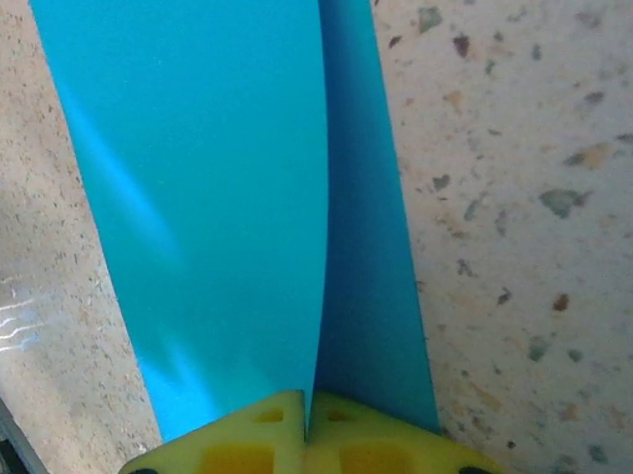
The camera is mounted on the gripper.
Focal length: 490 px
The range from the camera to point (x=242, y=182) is 3.6 in.
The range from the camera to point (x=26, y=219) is 8.4 in.
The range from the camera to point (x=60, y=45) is 5.4 in.
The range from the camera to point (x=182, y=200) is 4.3 in.
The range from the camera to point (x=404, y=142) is 2.6 in.
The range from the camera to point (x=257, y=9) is 3.1 in.
